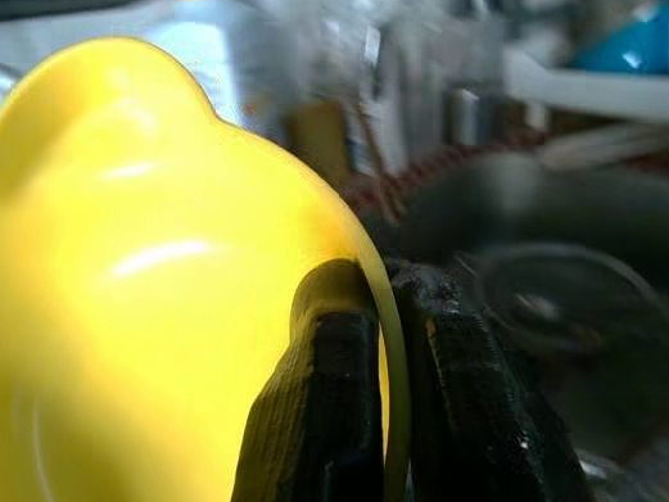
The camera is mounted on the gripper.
- Please determine how far apart the surface at column 14, row 393 and the surface at column 343, row 155 are. (in mm)
- Roughly 456 mm.
- Judge whether the surface at column 397, row 414 lies more than 100 mm away from the camera.
- No.
- I want to know how far the surface at column 378, row 166 is from the camera. (in mm)
- Roughly 555 mm.
- Work out whether the surface at column 154, row 181 or the surface at column 429, row 302 is the more distant one.
- The surface at column 154, row 181.
- For the surface at column 252, row 326 and the surface at column 343, row 155, whose distance to the camera is larger?
- The surface at column 343, row 155.
- how far apart the surface at column 154, row 181 and the surface at column 252, row 326
(in mm)
- Roughly 45 mm.
- depth from camera for the surface at column 14, row 393
(in mm)
- Roughly 138 mm.
- How far off is the surface at column 429, row 302 from the surface at column 378, row 166, in mm?
- Roughly 488 mm.
